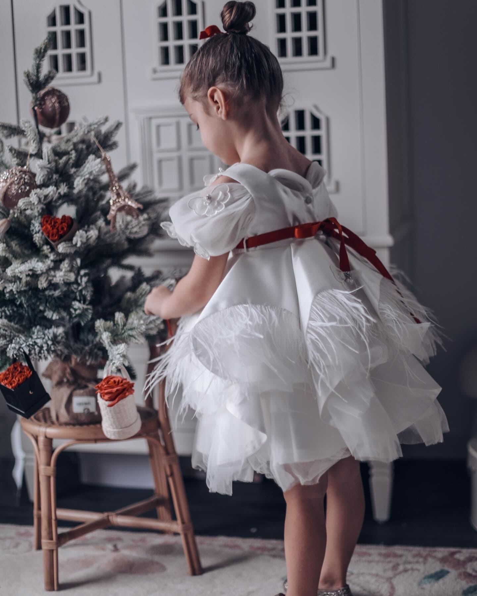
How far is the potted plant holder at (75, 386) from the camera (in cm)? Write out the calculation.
Edge pixels: (72, 356), (72, 425)
Physical size ≈ 14.2 cm
Size in the image = 425 − 356 = 69 px
Focal length ≈ 1490 px
Distance = focal length × physical size ÷ size in the image = 1490 × 14.2 ÷ 69 = 306.6 cm
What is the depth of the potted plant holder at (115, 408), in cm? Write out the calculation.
Edge pixels: (107, 363), (120, 440)
Physical size ≈ 15.3 cm
Size in the image = √((120 − 107)² + (440 − 363)²) = 78 px
Distance = focal length × physical size ÷ size in the image = 1490 × 15.3 ÷ 78 = 292.3 cm
